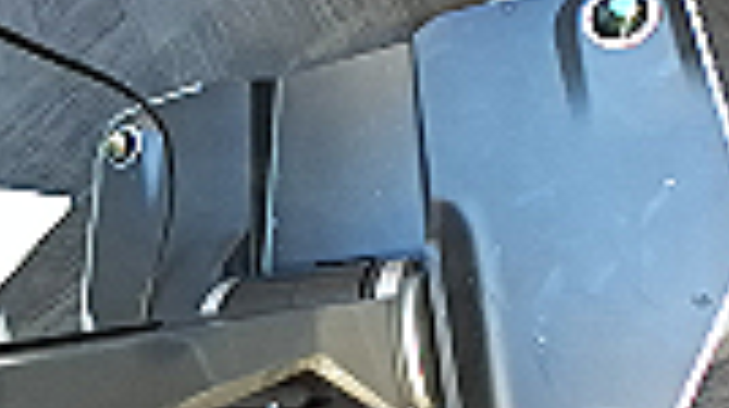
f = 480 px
pixel 677,144 observed depth = 0.37 m.
pixel 715,95 observed depth = 0.37 m.
pixel 73,307 observed depth = 0.95 m.
pixel 677,165 observed depth = 0.37 m.
pixel 655,350 observed depth = 0.34 m.
pixel 563,122 observed depth = 0.40 m.
